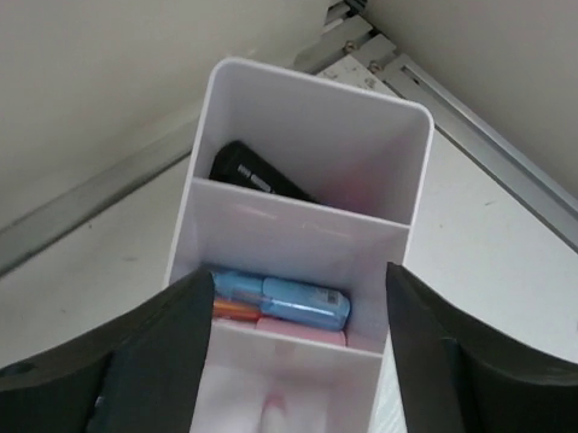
[request] camera to point x=255, y=293 distance pls
[reply] about 26.1 cm
[request] From this vantage point, how far off is point x=235, y=391?
[reply] about 26.3 cm
[request] From where this photo was taken, how far away is point x=214, y=12?
[reply] about 29.2 cm
[request] Would you say point x=82, y=11 lies more than 54 cm from where the camera is?
[reply] no
[request] Along the viewing direction, how far away is point x=576, y=13?
[reply] about 32.3 cm
